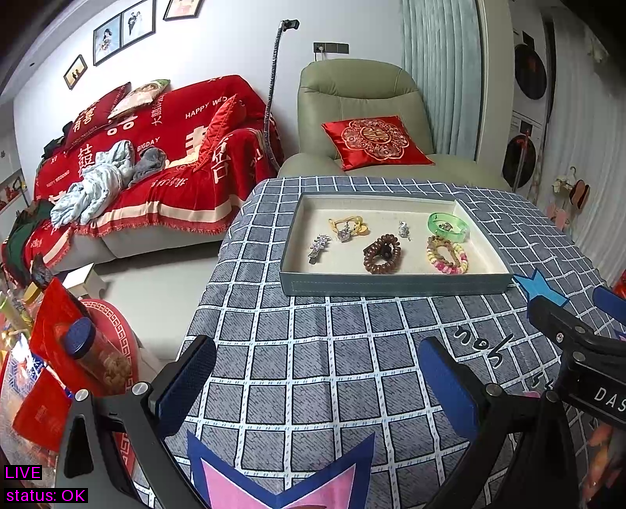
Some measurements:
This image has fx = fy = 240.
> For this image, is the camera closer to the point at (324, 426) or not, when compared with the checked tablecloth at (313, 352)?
Yes
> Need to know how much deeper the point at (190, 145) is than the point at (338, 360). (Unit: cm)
100.9 centimeters
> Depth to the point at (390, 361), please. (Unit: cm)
20.2 centimeters
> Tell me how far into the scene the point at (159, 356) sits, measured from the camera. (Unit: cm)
79.5 centimeters
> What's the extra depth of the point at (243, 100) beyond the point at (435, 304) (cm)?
94.1 centimeters
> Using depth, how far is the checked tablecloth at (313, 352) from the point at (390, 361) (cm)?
7.2 centimeters
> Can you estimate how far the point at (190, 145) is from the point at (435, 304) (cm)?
155.2 centimeters
